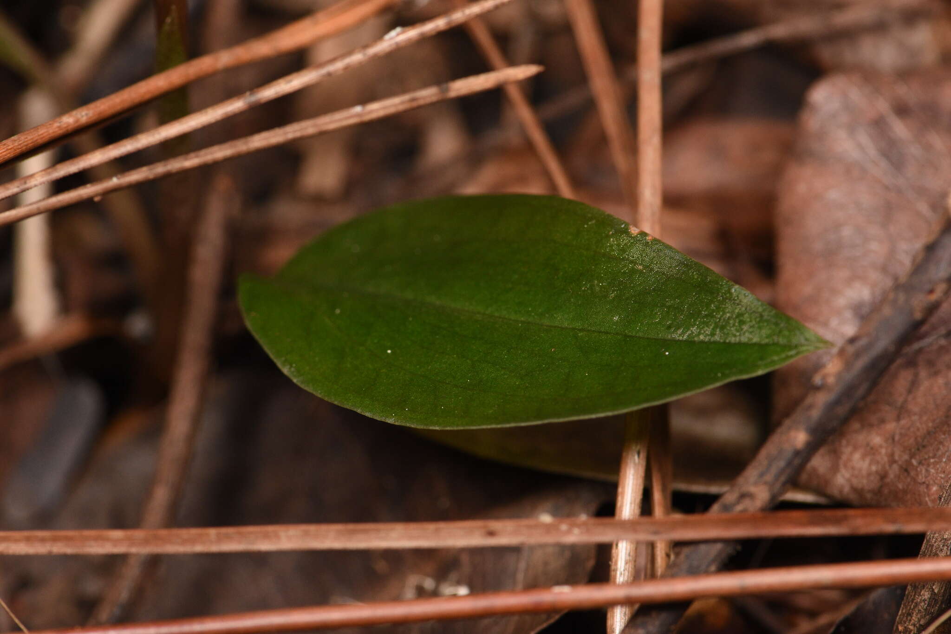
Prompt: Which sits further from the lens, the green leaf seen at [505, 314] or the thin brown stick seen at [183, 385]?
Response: the thin brown stick

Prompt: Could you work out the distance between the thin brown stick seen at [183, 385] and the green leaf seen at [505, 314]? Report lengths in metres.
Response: approx. 0.040 metres

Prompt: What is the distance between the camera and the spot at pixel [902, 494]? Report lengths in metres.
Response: approx. 0.065 metres

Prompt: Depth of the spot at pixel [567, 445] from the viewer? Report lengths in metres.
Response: approx. 0.074 metres

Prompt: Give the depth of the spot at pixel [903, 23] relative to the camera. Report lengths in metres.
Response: approx. 0.112 metres

